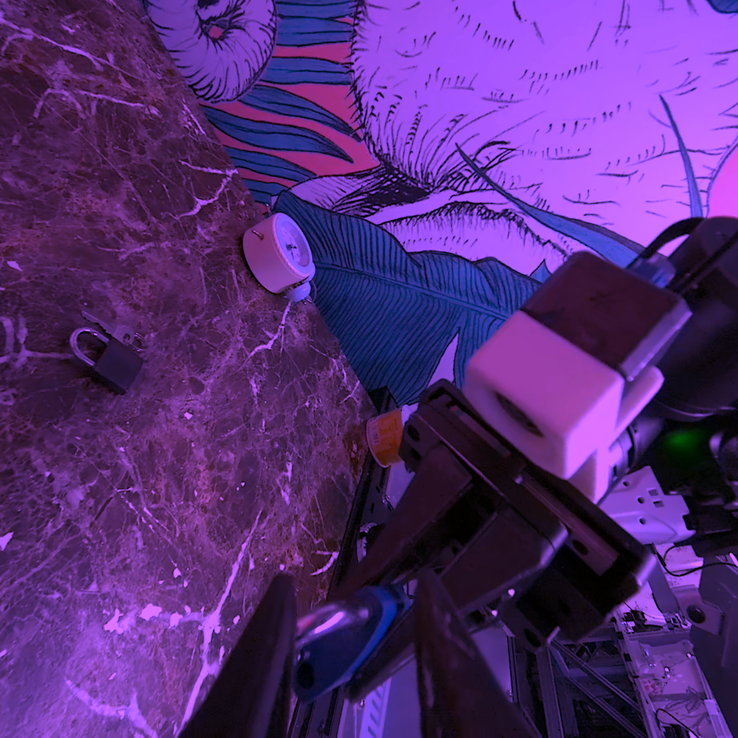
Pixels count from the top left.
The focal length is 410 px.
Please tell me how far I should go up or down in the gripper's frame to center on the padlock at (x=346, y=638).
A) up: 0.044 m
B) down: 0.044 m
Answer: B)
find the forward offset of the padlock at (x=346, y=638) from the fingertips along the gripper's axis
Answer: 0.017 m
